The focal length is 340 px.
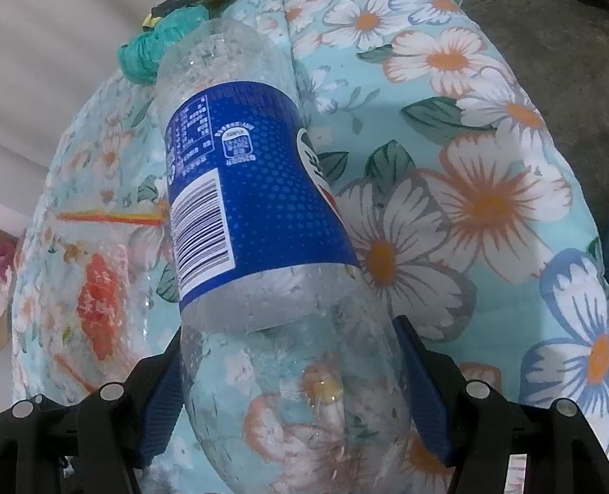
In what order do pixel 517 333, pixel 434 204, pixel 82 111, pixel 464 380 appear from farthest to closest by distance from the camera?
pixel 82 111, pixel 434 204, pixel 517 333, pixel 464 380

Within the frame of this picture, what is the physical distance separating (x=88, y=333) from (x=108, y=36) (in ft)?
3.624

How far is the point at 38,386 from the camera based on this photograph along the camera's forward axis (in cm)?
25.2

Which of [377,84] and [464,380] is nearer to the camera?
[464,380]

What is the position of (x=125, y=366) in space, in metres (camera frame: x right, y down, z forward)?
(-0.114, 0.077, 0.182)

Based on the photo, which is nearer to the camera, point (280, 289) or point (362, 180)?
point (280, 289)

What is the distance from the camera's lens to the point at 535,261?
10.1 centimetres

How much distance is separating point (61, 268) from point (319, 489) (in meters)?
0.335

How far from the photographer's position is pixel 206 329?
0.255 feet

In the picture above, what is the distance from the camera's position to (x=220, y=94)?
0.105 meters

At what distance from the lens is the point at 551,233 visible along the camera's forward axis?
0.100m

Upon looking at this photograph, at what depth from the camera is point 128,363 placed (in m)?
0.181

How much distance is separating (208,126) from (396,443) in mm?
109

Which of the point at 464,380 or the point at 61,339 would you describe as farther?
the point at 61,339

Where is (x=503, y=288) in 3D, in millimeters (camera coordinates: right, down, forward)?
(72, 15, 104)

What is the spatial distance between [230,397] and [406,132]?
13.2 centimetres

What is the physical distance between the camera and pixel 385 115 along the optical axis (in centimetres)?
15.3

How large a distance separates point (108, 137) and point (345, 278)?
0.355 meters

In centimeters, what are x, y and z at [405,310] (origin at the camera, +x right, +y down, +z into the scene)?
(3.8, 2.4, 12.0)

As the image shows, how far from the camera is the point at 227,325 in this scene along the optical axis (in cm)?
7.6

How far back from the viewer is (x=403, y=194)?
13.6 cm

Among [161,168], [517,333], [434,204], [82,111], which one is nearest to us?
[517,333]

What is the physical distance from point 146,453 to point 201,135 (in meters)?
0.092
